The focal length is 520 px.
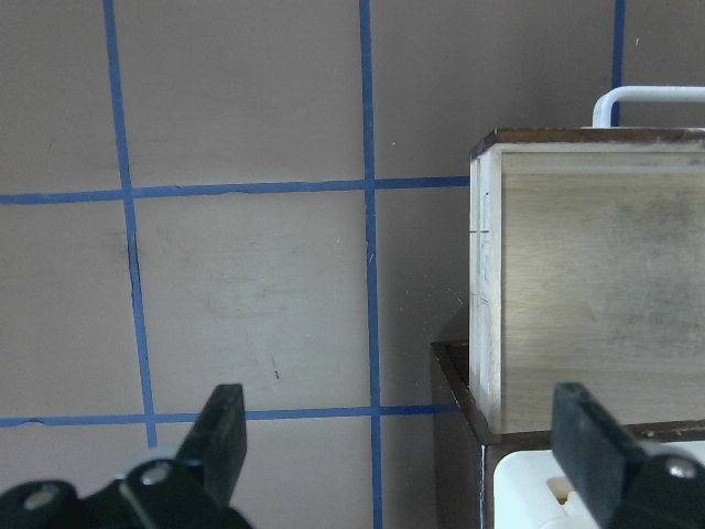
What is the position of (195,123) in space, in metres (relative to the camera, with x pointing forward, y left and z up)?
(0.497, 0.160, 0.134)

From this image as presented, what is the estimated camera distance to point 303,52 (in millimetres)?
488

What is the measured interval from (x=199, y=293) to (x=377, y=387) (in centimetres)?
20.6

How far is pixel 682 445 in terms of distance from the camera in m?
0.319

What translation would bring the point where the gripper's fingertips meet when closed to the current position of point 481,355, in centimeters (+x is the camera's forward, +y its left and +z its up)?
(22.9, -8.0, -3.1)

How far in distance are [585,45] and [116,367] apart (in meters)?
0.565

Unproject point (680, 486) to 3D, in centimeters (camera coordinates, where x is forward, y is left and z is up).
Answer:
(9.0, -5.6, -3.9)

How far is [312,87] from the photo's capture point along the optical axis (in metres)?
0.493

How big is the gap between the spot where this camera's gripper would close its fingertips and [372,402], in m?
0.396

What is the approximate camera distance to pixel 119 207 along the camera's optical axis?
50.8 centimetres

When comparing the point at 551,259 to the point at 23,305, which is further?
the point at 23,305

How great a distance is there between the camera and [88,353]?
0.530 meters

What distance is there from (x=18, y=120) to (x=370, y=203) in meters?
0.350

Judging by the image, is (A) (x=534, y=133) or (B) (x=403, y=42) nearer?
(A) (x=534, y=133)

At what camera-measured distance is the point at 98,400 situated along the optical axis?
53.8 centimetres

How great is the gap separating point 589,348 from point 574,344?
1.3 cm

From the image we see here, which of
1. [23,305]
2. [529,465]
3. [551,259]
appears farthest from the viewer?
[23,305]

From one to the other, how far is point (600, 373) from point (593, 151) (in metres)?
0.172

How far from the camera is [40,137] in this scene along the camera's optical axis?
497 millimetres

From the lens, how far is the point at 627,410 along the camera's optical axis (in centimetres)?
40.5

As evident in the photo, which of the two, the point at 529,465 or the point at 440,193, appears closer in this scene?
the point at 529,465

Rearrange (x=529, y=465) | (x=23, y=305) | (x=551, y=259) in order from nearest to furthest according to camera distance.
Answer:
1. (x=529, y=465)
2. (x=551, y=259)
3. (x=23, y=305)

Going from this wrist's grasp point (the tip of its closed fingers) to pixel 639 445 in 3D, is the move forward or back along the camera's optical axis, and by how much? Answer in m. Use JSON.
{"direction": "back", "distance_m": 0.050}

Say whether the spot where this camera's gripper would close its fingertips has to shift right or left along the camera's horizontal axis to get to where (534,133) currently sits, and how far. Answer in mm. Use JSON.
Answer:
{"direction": "right", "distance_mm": 99}

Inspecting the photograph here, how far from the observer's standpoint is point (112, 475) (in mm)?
550

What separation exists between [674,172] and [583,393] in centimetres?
33.9

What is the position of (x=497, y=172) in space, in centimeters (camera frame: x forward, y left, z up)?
(34.9, -9.2, 6.2)
